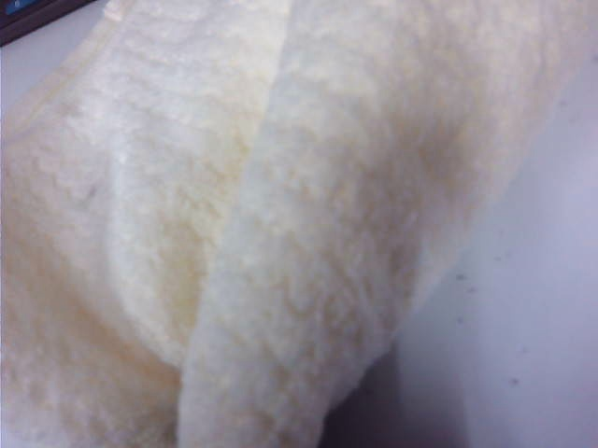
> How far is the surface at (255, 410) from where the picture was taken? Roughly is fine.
About 3 inches
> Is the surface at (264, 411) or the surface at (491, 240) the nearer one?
The surface at (264, 411)
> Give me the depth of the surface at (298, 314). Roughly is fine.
About 4 inches
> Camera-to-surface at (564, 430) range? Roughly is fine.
About 4 inches
